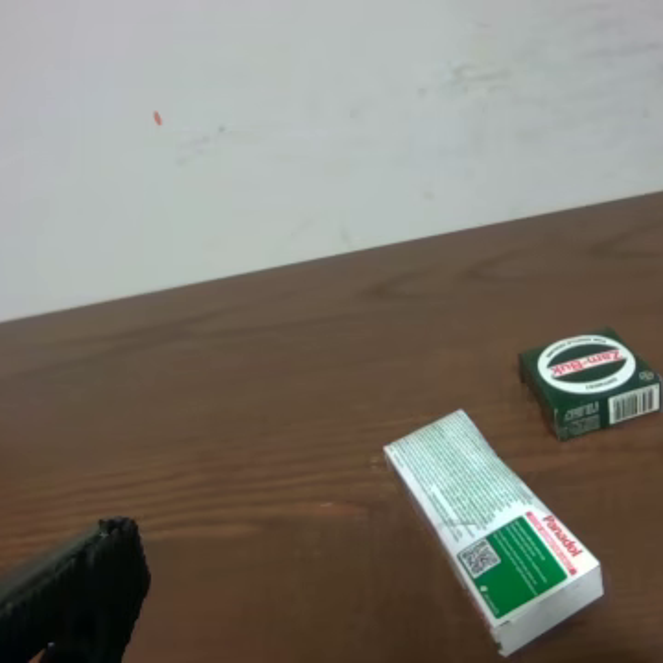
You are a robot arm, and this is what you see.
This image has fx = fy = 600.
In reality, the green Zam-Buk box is 6 cm wide.
